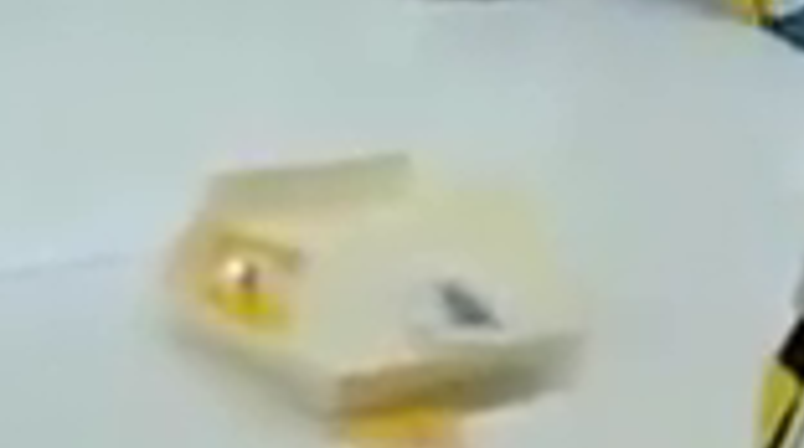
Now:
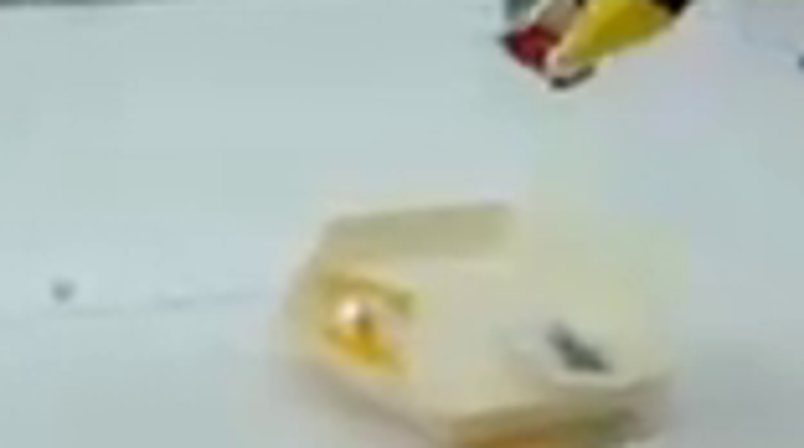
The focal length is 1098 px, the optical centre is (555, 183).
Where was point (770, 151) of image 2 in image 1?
[678, 96]
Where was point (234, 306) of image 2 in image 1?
[123, 267]
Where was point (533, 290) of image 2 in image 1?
[428, 243]
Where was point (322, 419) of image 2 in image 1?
[204, 383]
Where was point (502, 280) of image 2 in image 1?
[397, 233]
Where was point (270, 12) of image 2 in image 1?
out of view
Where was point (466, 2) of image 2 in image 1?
out of view
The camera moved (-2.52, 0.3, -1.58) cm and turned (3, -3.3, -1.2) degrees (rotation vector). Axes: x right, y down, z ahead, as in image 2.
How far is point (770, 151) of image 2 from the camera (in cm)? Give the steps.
In image 1: (678, 96)
Lens distortion: small
With the camera's turn undone = (678, 96) rotated by (-3, 3.3, 1.2) degrees = (743, 156)
Parallax in x = 743 - 770 = -27 px
Pixels from centre = 743 - 555 = 188 px
Depth = (focal length * move right - pixels from centre * move ahead) / parallax = (1098 * (-2.52) - 188 * (-1.58)) / (-27) = (-2766.96 - (-297.04)) / (-27) = -2469.92 / (-27) = 91.5 cm
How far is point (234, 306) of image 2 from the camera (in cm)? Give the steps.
In image 1: (123, 267)
Lens distortion: too large to triangulate
Estimated depth: about 58.2 cm
